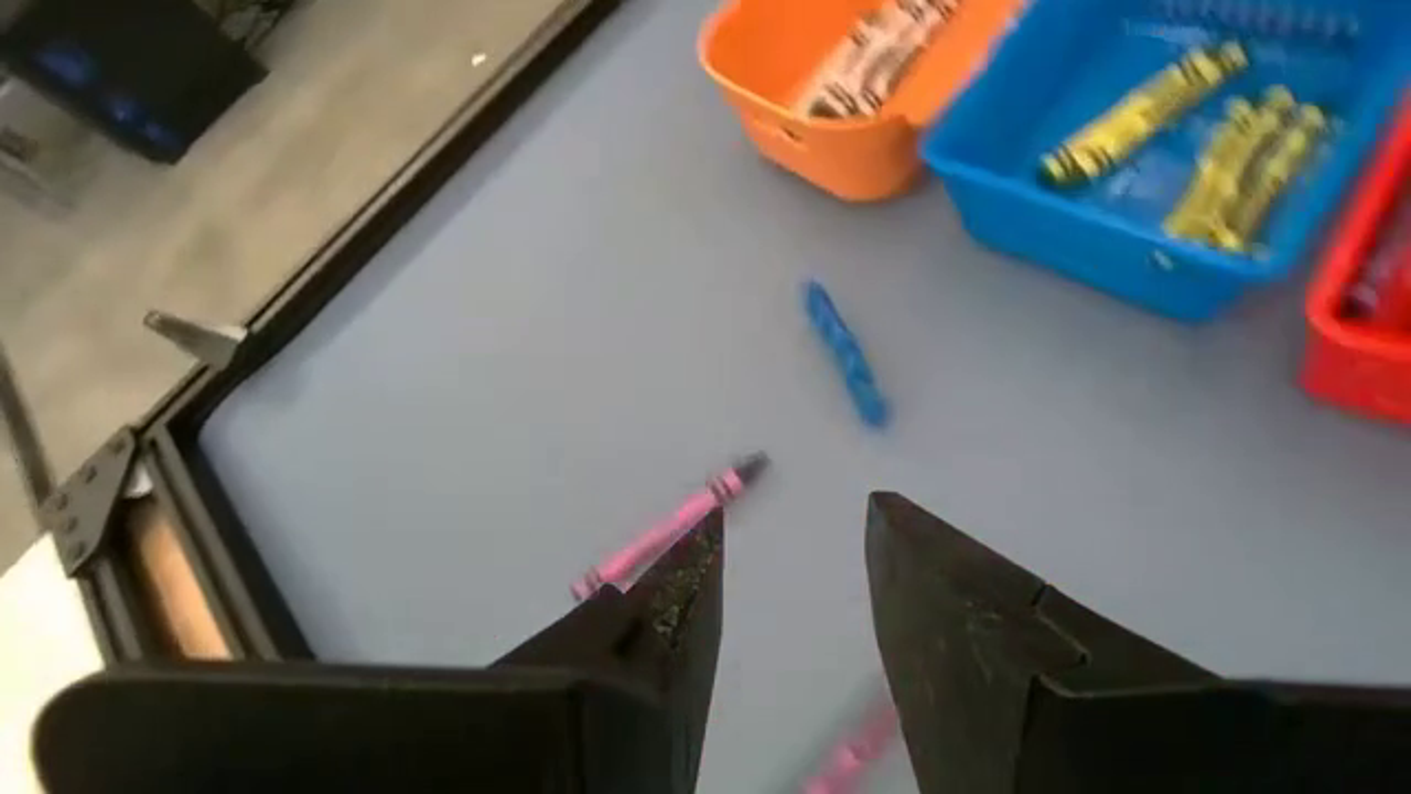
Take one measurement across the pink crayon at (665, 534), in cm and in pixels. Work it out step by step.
Actual size ≈ 9.3 cm
Opposite edges: (580, 599), (767, 459)
Size in pixels = √((767 - 580)² + (599 - 459)²) = 234 px
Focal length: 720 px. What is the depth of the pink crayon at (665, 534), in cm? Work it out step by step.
Distance = focal length · actual size / size in pixels = 720 · 9.3 / 234 = 28.6 cm
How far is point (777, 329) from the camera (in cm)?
30.4
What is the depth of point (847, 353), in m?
0.28
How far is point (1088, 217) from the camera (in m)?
0.22
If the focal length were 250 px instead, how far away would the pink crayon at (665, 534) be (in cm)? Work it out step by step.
Distance = focal length · actual size / size in pixels = 250 · 9.3 / 234 = 9.9 cm
